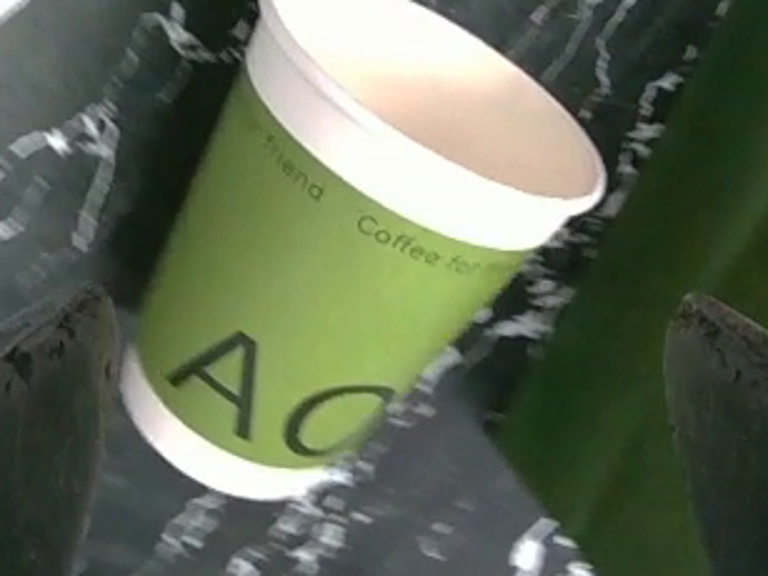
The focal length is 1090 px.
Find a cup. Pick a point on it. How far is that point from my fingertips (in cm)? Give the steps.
Where the fingertips would meet: pixel (386, 312), depth ≈ 14.9 cm
Cup: pixel (404, 166), depth ≈ 20.9 cm
Ahead = object depth - fingertip depth = 20.9 - 14.9 = 6.0 cm
Right of the fingertips ≈ 0.2 cm
Down from the fingertips ≈ -2.1 cm
Straight-line distance = √(ahead² + right² + down²) = √(6.0² + 0.2² + (-2.1)²) = 6.4 cm
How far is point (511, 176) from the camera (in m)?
0.25
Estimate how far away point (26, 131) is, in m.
0.25
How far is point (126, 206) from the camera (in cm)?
27.7
